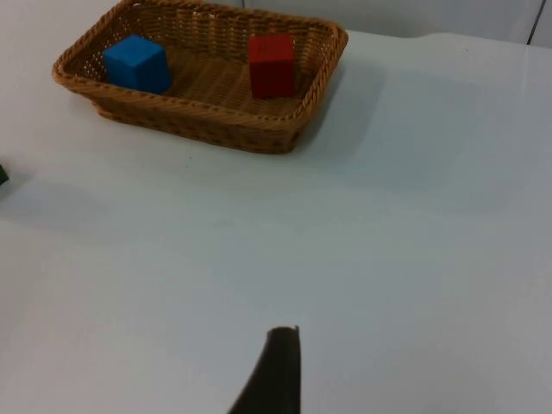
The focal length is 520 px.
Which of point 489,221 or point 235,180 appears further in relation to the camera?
point 235,180

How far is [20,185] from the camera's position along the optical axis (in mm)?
544

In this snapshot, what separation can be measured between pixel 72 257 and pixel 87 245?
0.017 meters

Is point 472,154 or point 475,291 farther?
point 472,154

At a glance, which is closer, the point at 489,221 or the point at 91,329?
the point at 91,329

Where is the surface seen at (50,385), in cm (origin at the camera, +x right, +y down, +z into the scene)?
(-17.0, 12.4, 40.3)

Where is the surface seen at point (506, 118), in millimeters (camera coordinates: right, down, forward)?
(258, -115, 590)

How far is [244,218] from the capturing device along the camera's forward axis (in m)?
0.507

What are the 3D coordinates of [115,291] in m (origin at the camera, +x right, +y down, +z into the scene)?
(-0.138, 0.061, 0.456)

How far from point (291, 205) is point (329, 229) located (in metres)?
0.047

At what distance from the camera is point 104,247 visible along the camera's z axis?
1.605ft

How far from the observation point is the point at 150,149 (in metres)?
0.574

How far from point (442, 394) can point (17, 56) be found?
0.655 m

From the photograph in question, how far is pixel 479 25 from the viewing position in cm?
68.6

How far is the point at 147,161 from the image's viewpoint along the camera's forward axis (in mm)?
562

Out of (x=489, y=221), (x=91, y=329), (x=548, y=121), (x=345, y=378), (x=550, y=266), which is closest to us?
(x=345, y=378)

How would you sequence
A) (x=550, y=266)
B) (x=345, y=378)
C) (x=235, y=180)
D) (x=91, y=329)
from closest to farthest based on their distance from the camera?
(x=345, y=378) → (x=91, y=329) → (x=550, y=266) → (x=235, y=180)

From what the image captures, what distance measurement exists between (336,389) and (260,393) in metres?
0.327

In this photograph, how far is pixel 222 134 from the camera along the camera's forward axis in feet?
1.811

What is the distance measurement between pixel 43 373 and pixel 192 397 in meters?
0.119

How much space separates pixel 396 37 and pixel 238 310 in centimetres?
45.8

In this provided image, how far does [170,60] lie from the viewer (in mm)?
666

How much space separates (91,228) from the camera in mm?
504
